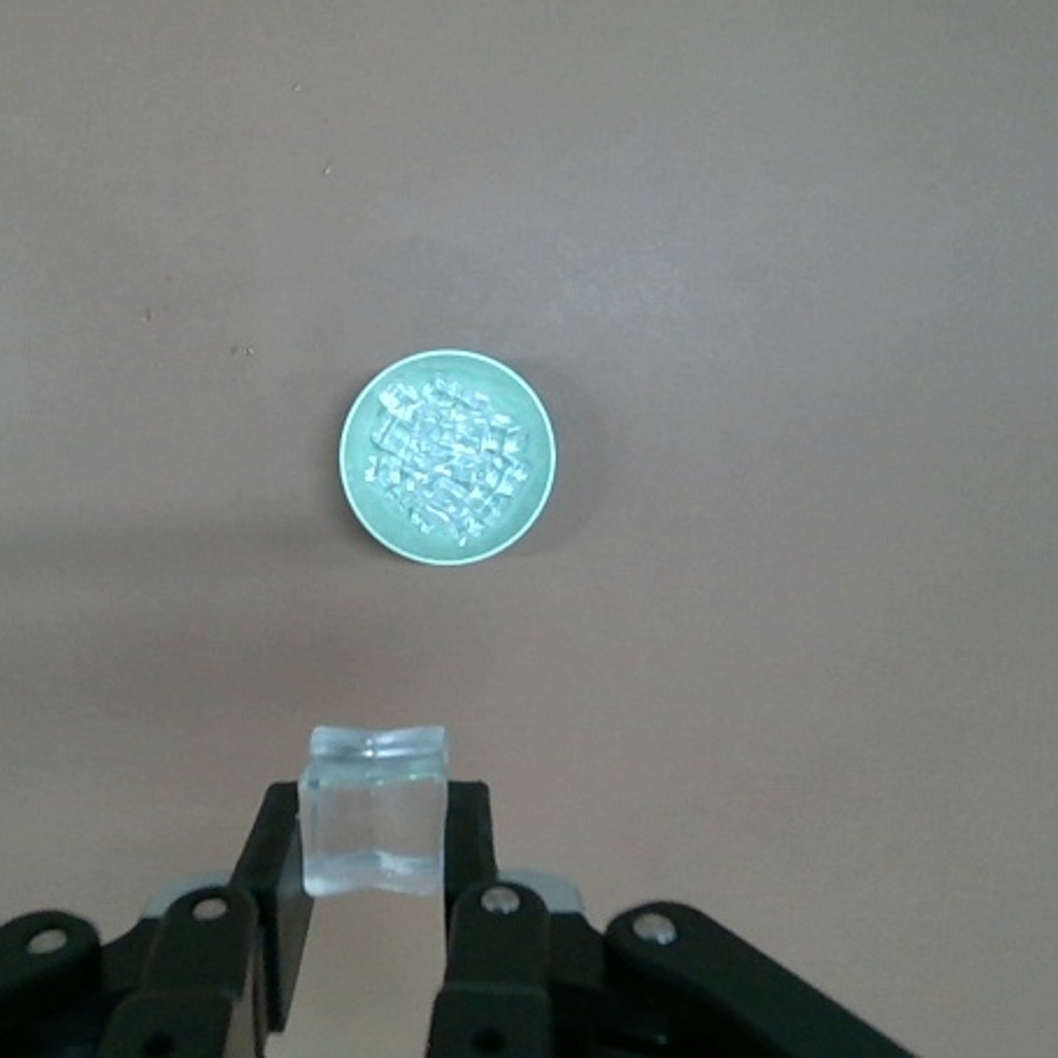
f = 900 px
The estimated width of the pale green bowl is 0.138 m.
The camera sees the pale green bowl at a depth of 0.588 m.
